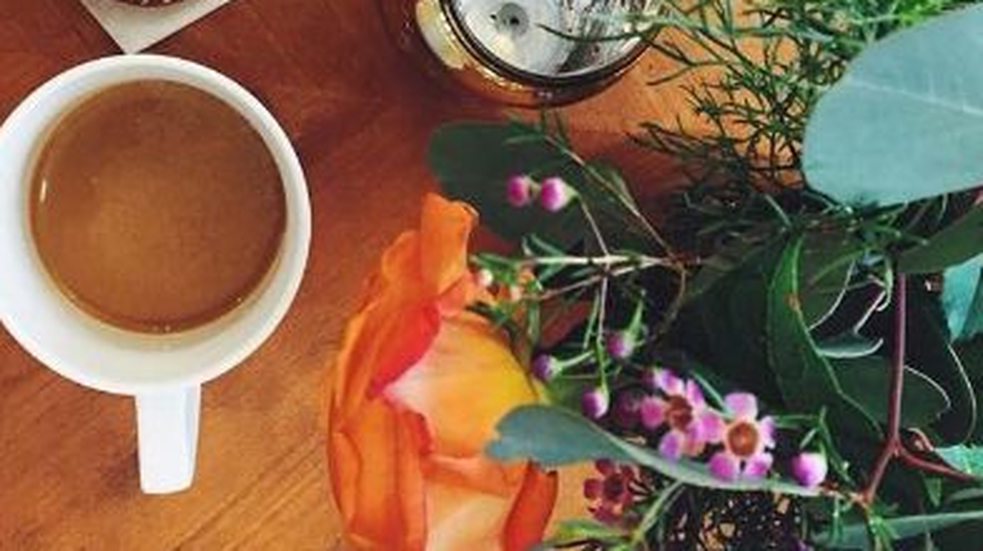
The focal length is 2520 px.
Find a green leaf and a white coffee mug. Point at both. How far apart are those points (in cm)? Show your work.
Green leaf: at (976, 96), depth ≈ 50.2 cm
White coffee mug: at (91, 336), depth ≈ 70.2 cm
Difference across the image ≈ 21.7 cm
Depth difference = 70.2 − 50.2 = 20.0 cm
Straight-line distance = √(difference across the image² + depth difference²) = √(21.7² + 20.0²) = 29.5 cm
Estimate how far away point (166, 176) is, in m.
0.733
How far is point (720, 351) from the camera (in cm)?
59.4
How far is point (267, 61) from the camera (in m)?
0.756
